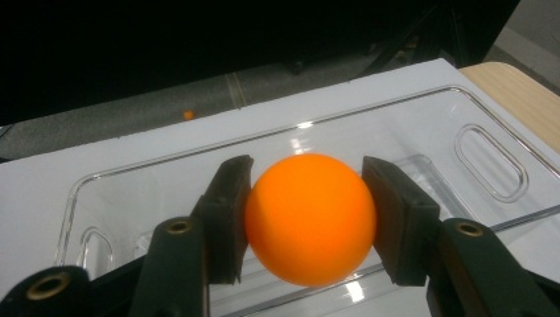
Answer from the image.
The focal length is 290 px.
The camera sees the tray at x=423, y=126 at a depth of 22 centimeters.
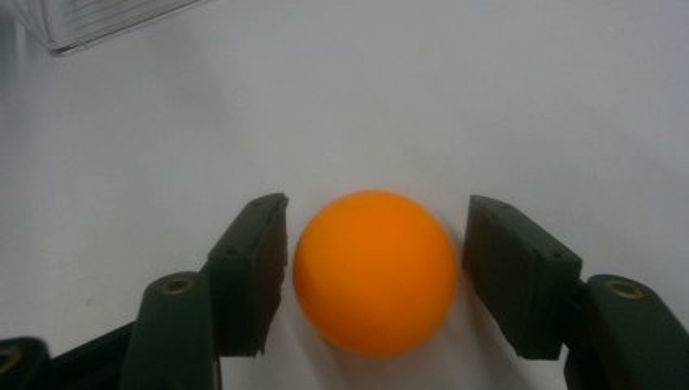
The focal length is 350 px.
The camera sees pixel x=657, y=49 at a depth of 15 centimeters.
